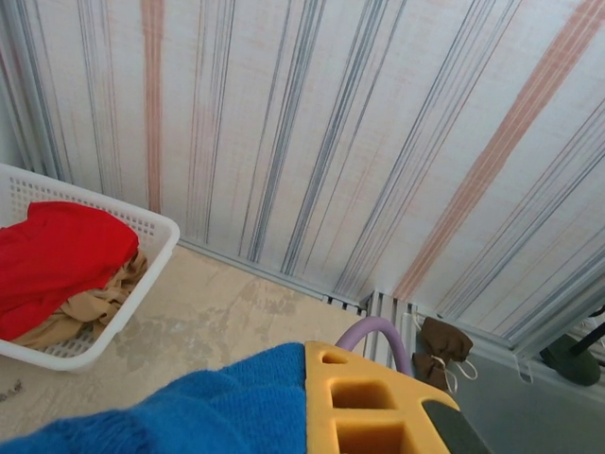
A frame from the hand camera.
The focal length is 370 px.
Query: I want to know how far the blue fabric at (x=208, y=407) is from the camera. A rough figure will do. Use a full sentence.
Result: The distance from the camera to the blue fabric at (x=208, y=407) is 6 cm.
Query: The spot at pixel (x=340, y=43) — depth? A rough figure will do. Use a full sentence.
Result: Judging by eye, the spot at pixel (x=340, y=43) is 48 cm from the camera.
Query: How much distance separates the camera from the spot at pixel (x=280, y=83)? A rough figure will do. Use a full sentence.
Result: In camera coordinates, the spot at pixel (x=280, y=83) has a depth of 53 cm.
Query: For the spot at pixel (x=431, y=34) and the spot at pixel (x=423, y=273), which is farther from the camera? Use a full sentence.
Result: Of the pair the spot at pixel (x=431, y=34) and the spot at pixel (x=423, y=273), the one farther out is the spot at pixel (x=423, y=273).
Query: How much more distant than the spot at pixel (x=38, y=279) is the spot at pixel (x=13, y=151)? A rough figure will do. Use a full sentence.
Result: The extra depth of the spot at pixel (x=13, y=151) over the spot at pixel (x=38, y=279) is 26 cm.
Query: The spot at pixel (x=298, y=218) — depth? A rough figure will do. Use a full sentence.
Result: Measured from the camera, the spot at pixel (x=298, y=218) is 67 cm away.
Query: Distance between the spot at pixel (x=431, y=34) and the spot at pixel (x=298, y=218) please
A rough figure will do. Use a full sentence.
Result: The Euclidean distance from the spot at pixel (x=431, y=34) to the spot at pixel (x=298, y=218) measures 35 cm.
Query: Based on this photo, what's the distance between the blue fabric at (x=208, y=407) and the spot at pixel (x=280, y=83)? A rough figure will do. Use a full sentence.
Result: The blue fabric at (x=208, y=407) and the spot at pixel (x=280, y=83) sit about 53 cm from each other.
